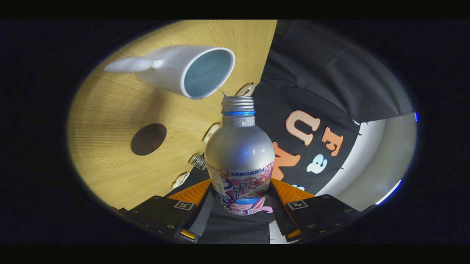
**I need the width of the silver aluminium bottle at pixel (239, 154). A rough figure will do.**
5 centimetres

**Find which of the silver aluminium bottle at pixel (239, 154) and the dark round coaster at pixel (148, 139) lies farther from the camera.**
the dark round coaster

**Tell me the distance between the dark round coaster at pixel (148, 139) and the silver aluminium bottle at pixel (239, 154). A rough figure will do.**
27 centimetres

